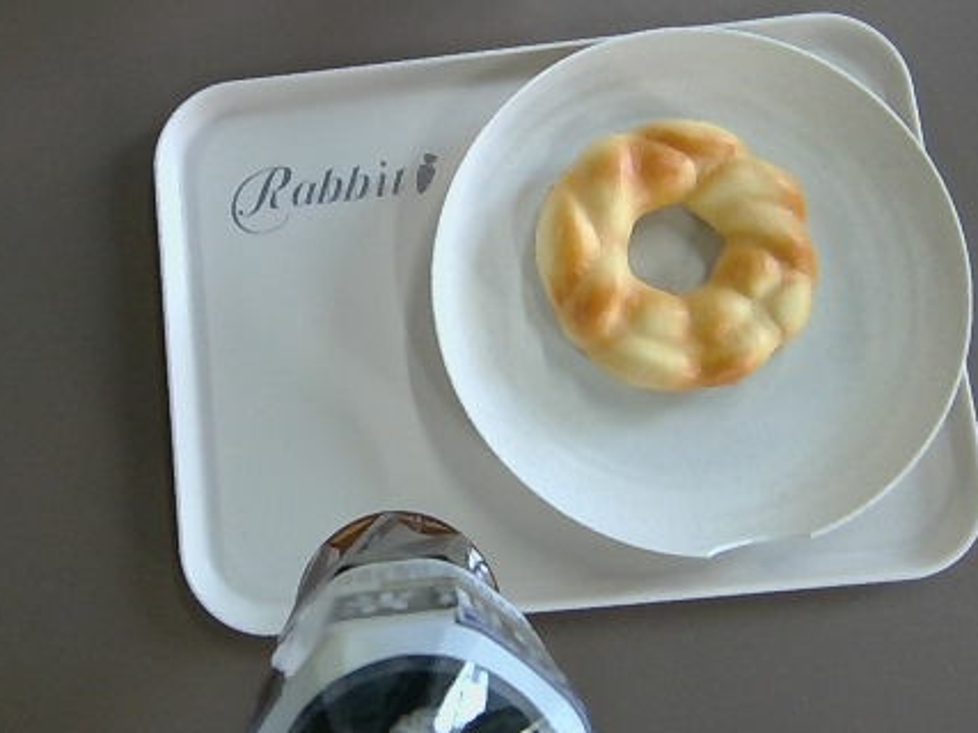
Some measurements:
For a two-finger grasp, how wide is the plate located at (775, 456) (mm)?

201 millimeters

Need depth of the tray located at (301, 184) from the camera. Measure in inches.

17.6 inches

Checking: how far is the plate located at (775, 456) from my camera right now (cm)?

40.9 centimeters

